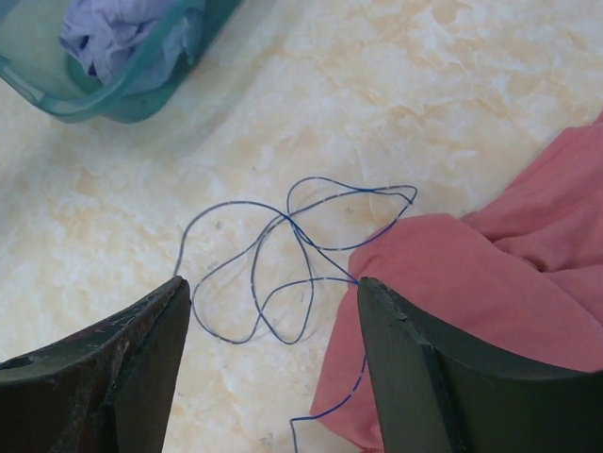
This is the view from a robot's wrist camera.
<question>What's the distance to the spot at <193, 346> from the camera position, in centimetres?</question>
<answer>36.2 centimetres</answer>
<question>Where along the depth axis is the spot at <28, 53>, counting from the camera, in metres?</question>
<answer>0.453 metres</answer>
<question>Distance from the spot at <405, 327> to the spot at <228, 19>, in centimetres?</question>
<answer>43.0 centimetres</answer>
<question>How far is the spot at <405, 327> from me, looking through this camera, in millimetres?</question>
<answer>97 millimetres</answer>
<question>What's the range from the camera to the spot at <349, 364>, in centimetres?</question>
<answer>27.5 centimetres</answer>
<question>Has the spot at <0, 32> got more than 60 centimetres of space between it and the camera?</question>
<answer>No</answer>
